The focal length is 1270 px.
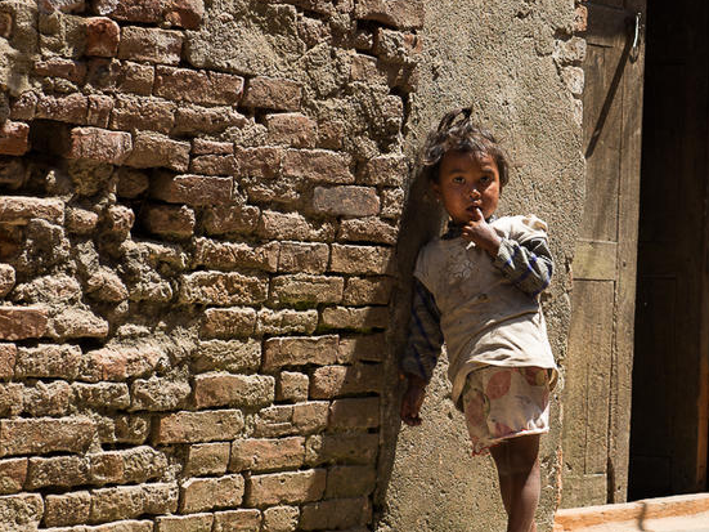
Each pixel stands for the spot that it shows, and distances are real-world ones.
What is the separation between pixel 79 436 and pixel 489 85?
1.68 metres

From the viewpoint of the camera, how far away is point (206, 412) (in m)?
3.33

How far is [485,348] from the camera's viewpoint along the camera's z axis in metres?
3.57

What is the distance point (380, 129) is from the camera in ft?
12.0

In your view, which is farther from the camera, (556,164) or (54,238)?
(556,164)

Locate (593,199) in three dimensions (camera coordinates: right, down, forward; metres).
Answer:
(0.97, -0.27, 5.15)

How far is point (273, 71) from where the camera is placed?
3.41 m

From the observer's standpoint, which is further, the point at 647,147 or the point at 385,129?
the point at 647,147

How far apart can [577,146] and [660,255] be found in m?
1.83

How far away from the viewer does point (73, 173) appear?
121 inches

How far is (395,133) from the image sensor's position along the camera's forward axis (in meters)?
3.68

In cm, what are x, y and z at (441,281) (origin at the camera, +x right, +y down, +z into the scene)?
(25, 4, 365)

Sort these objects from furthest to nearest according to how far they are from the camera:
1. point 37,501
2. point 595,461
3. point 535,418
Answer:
point 595,461 > point 535,418 > point 37,501

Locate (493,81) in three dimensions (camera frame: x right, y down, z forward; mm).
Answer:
(431, -570, 3931)

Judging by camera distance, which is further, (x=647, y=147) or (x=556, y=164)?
(x=647, y=147)

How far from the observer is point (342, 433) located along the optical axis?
3620mm

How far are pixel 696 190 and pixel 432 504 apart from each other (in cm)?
254

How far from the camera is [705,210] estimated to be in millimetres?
5690

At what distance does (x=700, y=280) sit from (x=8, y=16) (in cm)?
369

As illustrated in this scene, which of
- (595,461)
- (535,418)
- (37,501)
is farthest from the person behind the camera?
(595,461)

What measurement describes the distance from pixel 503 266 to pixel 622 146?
6.36ft

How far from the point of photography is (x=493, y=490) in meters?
3.98

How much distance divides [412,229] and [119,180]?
3.21 feet
